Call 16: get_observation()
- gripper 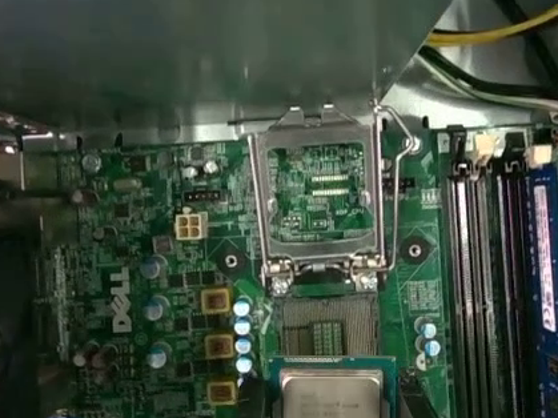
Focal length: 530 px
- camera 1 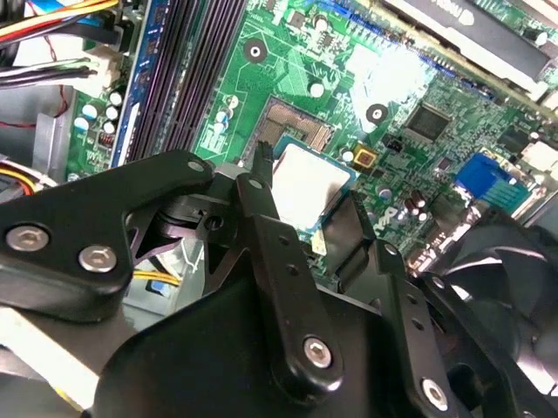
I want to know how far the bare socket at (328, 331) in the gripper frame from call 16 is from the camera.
The depth is 21.5 cm.

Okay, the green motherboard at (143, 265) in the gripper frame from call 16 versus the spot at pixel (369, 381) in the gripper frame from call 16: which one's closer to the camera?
The spot at pixel (369, 381) in the gripper frame from call 16, by the look of it.

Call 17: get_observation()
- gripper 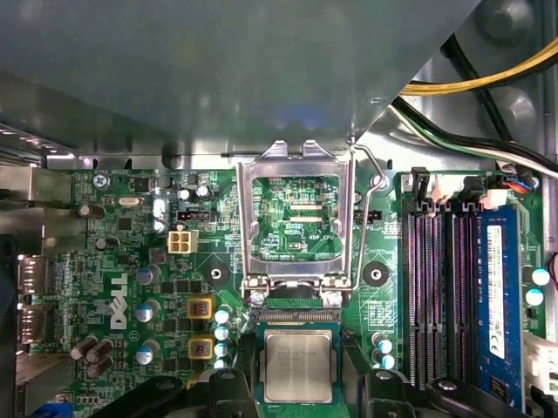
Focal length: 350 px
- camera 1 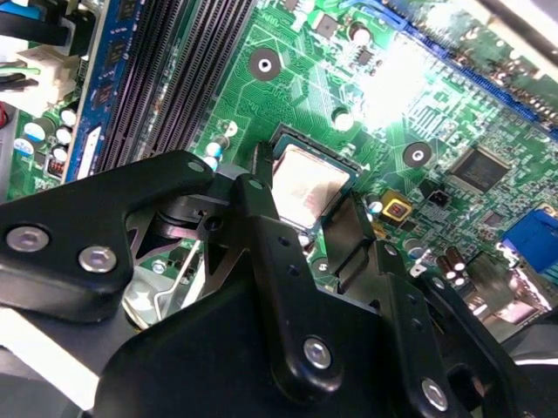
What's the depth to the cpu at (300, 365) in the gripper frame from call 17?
Roughly 15.0 cm.

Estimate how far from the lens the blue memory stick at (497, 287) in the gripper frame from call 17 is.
14.1 cm or so.

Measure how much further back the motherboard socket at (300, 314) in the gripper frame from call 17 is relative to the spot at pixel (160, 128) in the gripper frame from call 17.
Just about 3.1 cm.

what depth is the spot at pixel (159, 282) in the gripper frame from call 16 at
Its depth is about 22.1 cm.

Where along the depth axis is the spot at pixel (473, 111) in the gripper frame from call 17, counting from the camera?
About 17.6 cm from the camera.

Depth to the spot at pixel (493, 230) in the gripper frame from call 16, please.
Maybe 21.0 cm.

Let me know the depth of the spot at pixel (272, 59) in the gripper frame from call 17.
7.4 cm.

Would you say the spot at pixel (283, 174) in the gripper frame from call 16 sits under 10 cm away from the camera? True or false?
False.

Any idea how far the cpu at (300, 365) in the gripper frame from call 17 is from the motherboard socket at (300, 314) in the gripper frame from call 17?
I'd say 2.2 cm.

